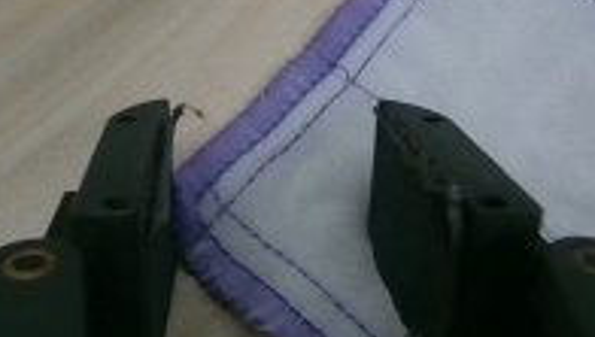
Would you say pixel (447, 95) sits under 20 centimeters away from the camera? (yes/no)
yes

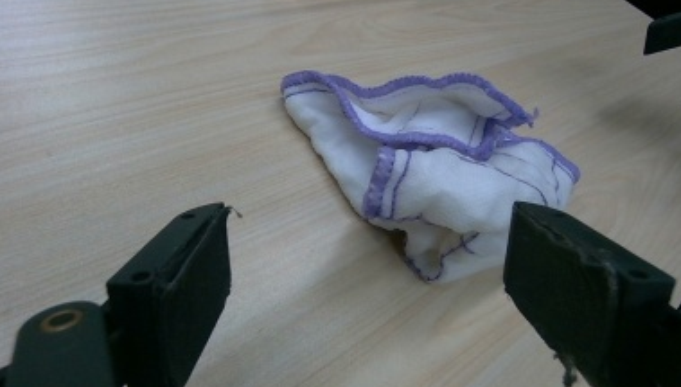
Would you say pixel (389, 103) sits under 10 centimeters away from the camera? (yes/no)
no

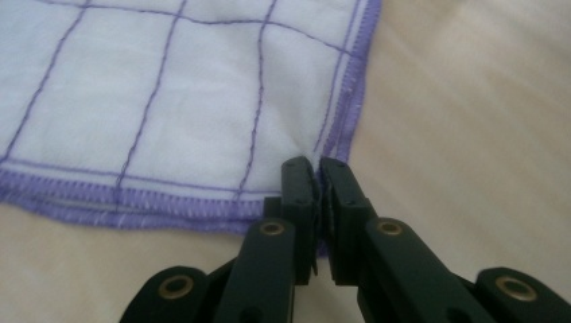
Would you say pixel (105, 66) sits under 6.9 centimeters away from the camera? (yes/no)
no

